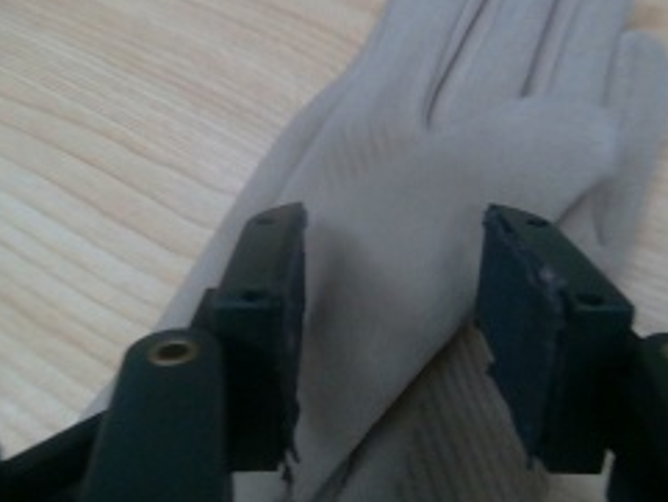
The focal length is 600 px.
The straight-line distance between the fabric at pixel (x=400, y=314) and the point at (x=15, y=314) is 9.6 cm.
The distance separating the point at (x=383, y=12) and the point at (x=447, y=336) is roughly 8.9 cm.
Along the viewing axis, the point at (x=383, y=12) lies beyond the fabric at pixel (x=400, y=314) by 5.1 cm.
In the comparison between the point at (x=15, y=314) and the point at (x=433, y=131), the closer to the camera is the point at (x=433, y=131).
The distance from the camera to the point at (x=192, y=12) is 18.0 cm.
Along the camera's viewing axis, the point at (x=250, y=312) is 7.2 cm out.
The distance of the point at (x=250, y=312) from the point at (x=433, y=131) is about 5.9 cm.
